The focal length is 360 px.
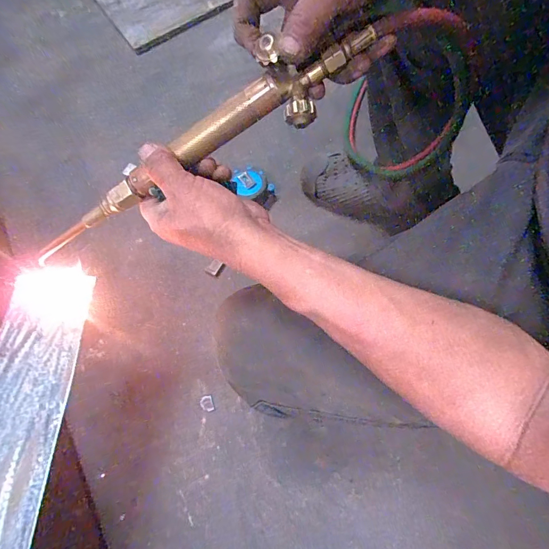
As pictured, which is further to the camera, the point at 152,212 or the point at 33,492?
the point at 33,492

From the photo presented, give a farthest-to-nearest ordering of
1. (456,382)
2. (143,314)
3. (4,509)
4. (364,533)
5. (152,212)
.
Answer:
(143,314), (364,533), (4,509), (152,212), (456,382)

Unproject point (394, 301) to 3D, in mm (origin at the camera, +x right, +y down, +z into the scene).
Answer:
(90, 20, 271)

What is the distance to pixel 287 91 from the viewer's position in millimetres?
297

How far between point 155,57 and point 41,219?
0.48m

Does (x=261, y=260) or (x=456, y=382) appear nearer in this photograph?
(x=456, y=382)

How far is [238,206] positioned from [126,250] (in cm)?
47.0

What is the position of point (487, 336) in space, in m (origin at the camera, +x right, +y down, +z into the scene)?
(0.149, 0.043, 0.253)

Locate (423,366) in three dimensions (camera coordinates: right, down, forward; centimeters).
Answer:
(10.4, 6.4, 25.2)

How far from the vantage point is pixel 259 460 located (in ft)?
1.81

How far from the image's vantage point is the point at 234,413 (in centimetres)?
57.8

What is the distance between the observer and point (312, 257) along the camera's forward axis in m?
0.29

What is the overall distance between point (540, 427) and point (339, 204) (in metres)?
0.52

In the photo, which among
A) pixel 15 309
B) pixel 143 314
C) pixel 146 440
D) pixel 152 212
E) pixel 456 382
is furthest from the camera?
pixel 143 314

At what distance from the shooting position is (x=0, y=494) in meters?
0.37

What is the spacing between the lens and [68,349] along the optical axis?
41.7 centimetres

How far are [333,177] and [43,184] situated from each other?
2.041 ft

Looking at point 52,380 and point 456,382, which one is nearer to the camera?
point 456,382

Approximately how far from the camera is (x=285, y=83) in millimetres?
295

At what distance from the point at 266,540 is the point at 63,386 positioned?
36.1 centimetres

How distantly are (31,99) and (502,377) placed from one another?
1.04 meters

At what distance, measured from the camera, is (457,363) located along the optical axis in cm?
24.5

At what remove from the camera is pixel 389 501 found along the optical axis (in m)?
0.53
